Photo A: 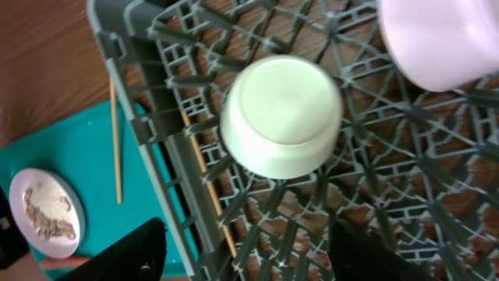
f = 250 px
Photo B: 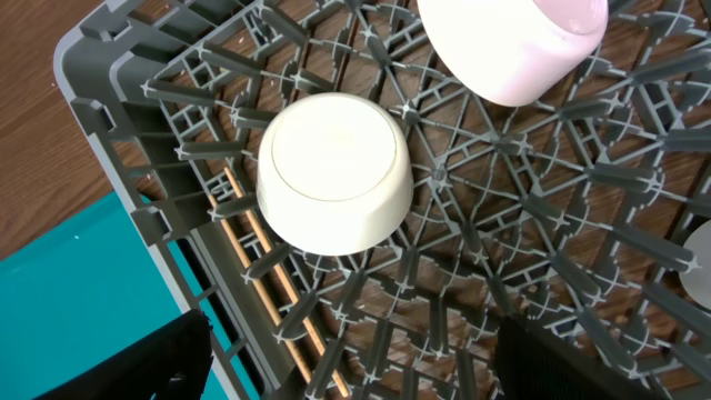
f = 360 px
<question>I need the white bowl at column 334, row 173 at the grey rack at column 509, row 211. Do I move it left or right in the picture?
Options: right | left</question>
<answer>right</answer>
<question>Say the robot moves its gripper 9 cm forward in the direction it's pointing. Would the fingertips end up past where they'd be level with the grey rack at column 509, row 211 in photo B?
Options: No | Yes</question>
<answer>No</answer>
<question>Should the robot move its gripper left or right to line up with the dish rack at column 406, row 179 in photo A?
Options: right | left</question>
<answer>right</answer>
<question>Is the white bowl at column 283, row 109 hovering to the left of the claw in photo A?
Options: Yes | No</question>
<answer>No</answer>
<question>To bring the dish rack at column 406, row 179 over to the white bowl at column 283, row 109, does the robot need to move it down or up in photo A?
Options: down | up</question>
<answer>up</answer>
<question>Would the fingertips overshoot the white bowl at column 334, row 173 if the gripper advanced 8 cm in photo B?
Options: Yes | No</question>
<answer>No</answer>
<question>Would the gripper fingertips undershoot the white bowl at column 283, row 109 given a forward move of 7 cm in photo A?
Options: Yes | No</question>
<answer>Yes</answer>
